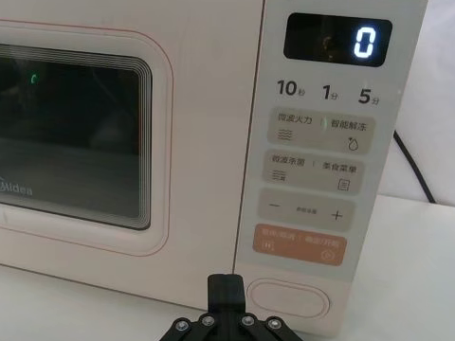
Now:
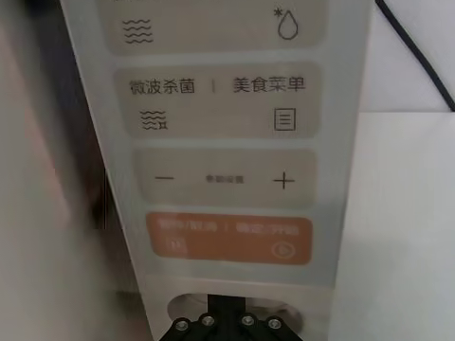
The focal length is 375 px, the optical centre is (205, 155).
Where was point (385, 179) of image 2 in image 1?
[377, 242]
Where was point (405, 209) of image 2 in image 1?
[390, 263]
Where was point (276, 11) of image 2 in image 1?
[349, 138]
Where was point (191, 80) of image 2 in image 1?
[303, 160]
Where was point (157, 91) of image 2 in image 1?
[285, 162]
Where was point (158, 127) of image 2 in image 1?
[280, 179]
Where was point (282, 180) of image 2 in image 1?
[336, 215]
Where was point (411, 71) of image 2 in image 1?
[402, 167]
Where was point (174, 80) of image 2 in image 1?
[295, 158]
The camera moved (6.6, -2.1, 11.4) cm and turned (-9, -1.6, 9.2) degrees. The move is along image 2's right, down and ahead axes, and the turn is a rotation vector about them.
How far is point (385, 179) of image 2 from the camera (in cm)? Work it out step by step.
Match in image 1: (377, 242)
Lens distortion: small
With the camera's turn undone = (377, 242) rotated by (9, 1.6, -9.2) degrees = (394, 154)
Parallax in y = 154 - 179 = -25 px
Pixels from centre = 154 - 155 = -1 px
Depth = (focal length * move down - pixels from centre * move ahead) / parallax = (375 * (-2.1) - (-1) * 11.4) / (-25) = (-787.5 - (-11.4)) / (-25) = -776.1 / (-25) = 31.0 cm
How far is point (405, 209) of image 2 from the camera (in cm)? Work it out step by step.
Match in image 1: (390, 263)
Lens distortion: small
With the camera's turn undone = (390, 263) rotated by (9, 1.6, -9.2) degrees = (408, 172)
Parallax in y = 172 - 209 = -37 px
Pixels from centre = 172 - 155 = 17 px
Depth = (focal length * move down - pixels from centre * move ahead) / parallax = (375 * (-2.1) - 17 * 11.4) / (-37) = (-787.5 - 193.8) / (-37) = -981.3 / (-37) = 26.5 cm
